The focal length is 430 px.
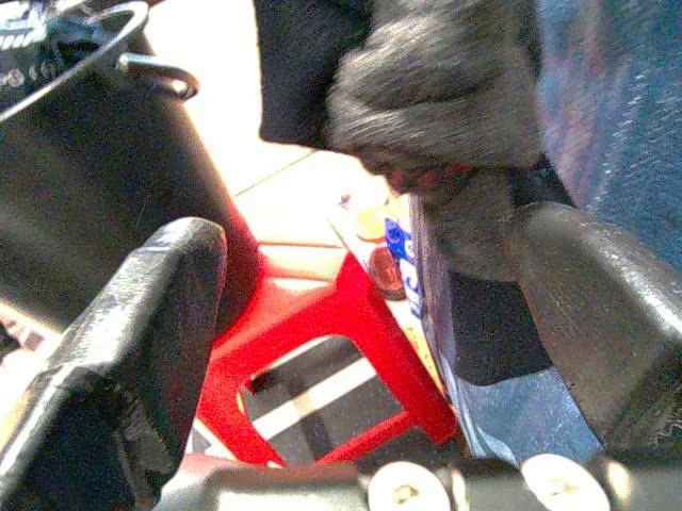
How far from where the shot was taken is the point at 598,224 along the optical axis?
76mm

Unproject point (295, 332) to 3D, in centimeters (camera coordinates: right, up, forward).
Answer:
(-5.0, -8.8, 46.2)

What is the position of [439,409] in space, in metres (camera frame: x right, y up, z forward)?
(0.156, -0.253, 0.686)

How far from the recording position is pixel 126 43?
12.11 inches

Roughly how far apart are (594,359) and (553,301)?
0.014 meters

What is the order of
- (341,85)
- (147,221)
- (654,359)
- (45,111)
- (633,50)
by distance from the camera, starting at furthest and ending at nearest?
(147,221) → (45,111) → (633,50) → (341,85) → (654,359)

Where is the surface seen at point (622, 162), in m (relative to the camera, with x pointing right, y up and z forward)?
(0.123, 0.039, 0.188)

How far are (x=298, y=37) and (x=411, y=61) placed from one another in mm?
28

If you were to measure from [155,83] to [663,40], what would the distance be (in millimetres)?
316

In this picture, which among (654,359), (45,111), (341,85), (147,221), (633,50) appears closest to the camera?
(654,359)

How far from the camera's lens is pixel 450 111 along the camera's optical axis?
0.076m

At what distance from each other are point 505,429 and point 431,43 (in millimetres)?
352

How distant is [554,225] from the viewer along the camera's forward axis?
81 millimetres

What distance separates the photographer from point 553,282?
0.271ft

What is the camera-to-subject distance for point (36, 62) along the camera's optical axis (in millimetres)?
330

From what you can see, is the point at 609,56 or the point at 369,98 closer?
the point at 369,98

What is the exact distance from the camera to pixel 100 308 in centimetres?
6.1

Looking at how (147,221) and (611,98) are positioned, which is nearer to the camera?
(611,98)

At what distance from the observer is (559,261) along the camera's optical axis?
8.0cm

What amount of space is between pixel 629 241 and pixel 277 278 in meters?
0.445

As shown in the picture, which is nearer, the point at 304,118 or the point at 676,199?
the point at 304,118

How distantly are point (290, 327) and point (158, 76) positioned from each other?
0.264m

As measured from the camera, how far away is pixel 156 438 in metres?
0.062
